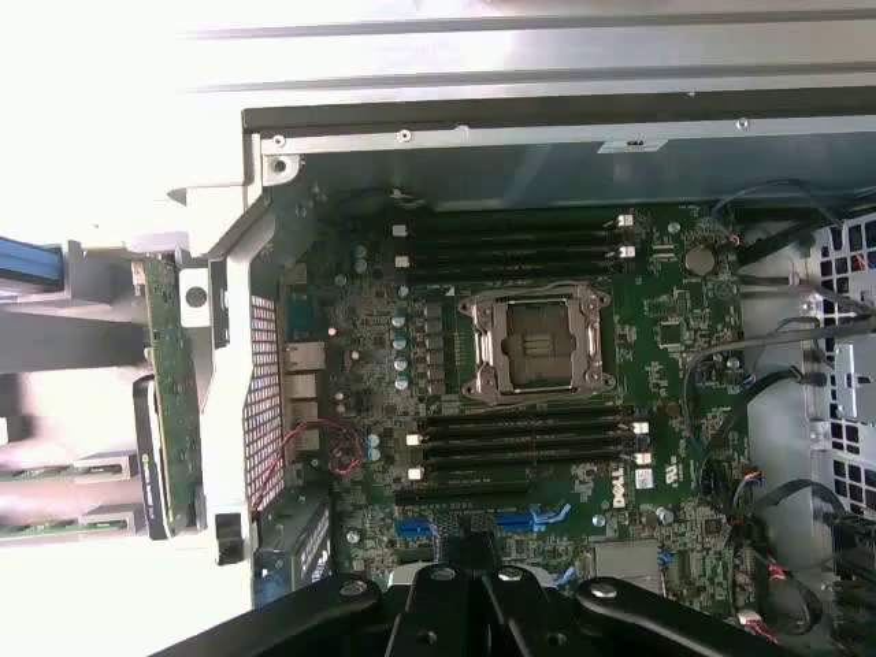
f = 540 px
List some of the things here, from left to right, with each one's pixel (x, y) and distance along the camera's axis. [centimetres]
1. green circuit board: [177, 400]; 31.6 cm
2. blue plastic part: [300, 308]; 35.4 cm
3. green circuit board: [400, 353]; 35.9 cm
4. blue plastic part: [404, 529]; 35.2 cm
5. blue plastic part: [508, 522]; 35.3 cm
6. green motherboard: [520, 371]; 35.9 cm
7. blue plastic part: [539, 520]; 34.7 cm
8. blue plastic part: [665, 559]; 35.9 cm
9. black cable: [739, 405]; 35.8 cm
10. black cable: [753, 252]; 37.9 cm
11. black cable: [790, 487]; 34.6 cm
12. black cable: [812, 608]; 35.2 cm
13. black cable: [838, 299]; 35.7 cm
14. black cable: [862, 326]; 29.2 cm

